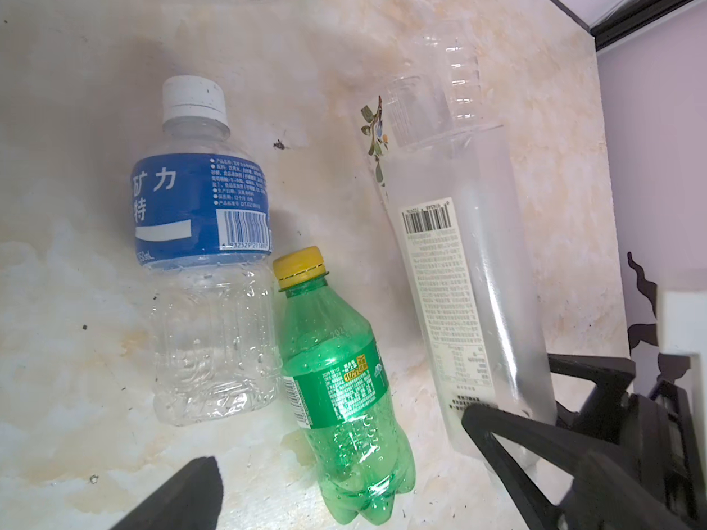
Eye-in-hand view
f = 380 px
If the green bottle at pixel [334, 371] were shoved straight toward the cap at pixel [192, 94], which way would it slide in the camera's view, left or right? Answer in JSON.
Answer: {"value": "left"}
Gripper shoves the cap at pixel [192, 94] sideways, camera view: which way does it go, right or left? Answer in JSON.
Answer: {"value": "left"}
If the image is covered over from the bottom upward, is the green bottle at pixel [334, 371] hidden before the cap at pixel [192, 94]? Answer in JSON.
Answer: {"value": "yes"}
